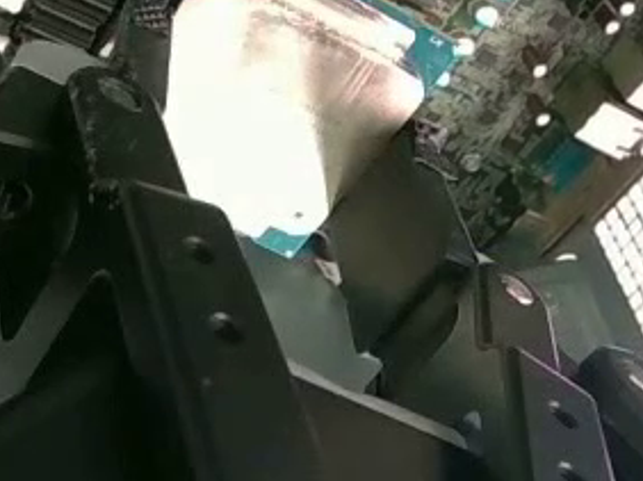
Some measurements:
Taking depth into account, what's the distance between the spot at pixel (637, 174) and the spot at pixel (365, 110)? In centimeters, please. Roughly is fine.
22cm.
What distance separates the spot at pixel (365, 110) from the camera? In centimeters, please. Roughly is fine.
15cm.
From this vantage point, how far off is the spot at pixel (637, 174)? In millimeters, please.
336mm.
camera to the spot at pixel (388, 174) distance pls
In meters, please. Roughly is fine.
0.15m.
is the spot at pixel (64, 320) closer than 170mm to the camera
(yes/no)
Yes.
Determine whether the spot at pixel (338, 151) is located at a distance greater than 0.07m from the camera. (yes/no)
Yes.
